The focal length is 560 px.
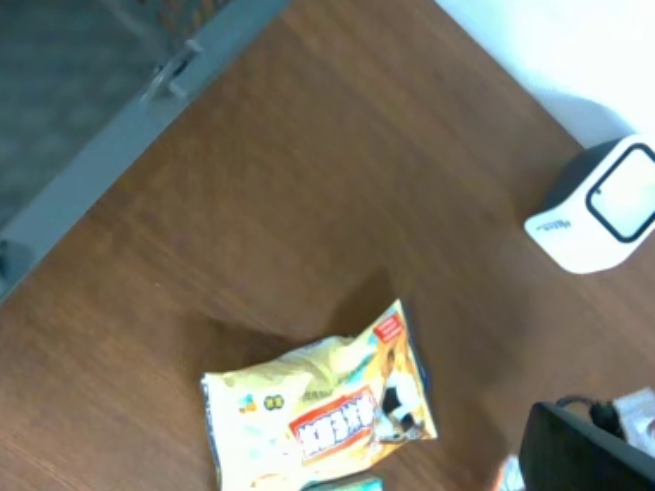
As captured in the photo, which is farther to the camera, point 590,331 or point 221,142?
point 590,331

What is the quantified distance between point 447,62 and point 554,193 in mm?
182

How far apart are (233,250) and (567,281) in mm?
379

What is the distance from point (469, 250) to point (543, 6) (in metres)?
0.251

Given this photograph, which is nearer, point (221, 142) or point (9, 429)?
point (9, 429)

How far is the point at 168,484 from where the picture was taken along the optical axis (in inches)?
17.53

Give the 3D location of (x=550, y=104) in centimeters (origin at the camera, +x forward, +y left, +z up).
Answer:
(67.0, -25.0, 16.1)

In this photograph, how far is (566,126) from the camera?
68.2 cm

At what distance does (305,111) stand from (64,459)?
373 millimetres

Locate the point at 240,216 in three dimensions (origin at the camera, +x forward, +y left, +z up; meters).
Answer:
(0.503, 0.080, 0.027)

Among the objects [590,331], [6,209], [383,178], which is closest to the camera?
[6,209]

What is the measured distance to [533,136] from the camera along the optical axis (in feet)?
2.163

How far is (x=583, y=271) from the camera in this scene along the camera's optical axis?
2.090ft

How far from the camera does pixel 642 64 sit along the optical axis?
0.575 m

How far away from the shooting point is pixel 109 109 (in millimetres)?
438

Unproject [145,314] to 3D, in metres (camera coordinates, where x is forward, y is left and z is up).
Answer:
(0.455, 0.153, -0.058)

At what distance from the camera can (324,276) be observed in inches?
20.86

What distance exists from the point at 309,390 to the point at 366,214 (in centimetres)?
18.1

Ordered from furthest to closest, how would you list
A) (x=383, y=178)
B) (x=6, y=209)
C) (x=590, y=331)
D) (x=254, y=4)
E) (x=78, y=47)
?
1. (x=590, y=331)
2. (x=383, y=178)
3. (x=78, y=47)
4. (x=6, y=209)
5. (x=254, y=4)

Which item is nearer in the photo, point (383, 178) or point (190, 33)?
point (190, 33)

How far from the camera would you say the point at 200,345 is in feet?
1.548

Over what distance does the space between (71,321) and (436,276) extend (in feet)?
1.149

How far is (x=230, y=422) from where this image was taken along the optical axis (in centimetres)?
44.0
